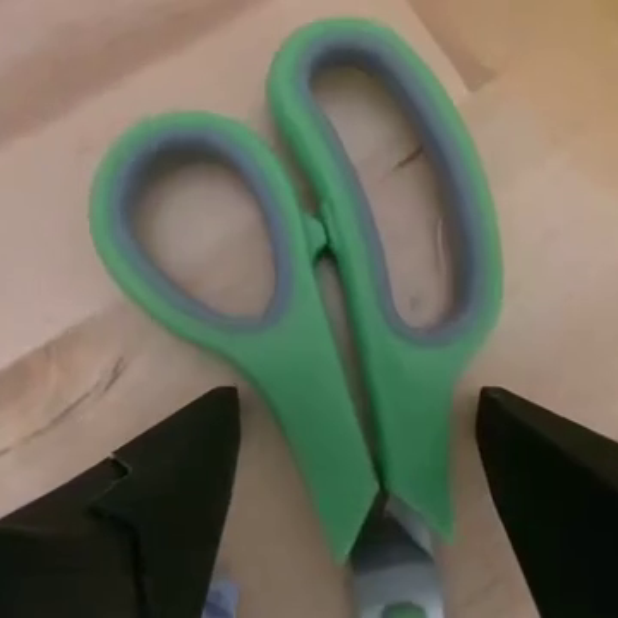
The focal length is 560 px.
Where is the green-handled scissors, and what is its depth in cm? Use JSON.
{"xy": [275, 344], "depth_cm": 10.3}
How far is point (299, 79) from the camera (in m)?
0.110
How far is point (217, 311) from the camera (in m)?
0.113
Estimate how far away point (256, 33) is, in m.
0.120
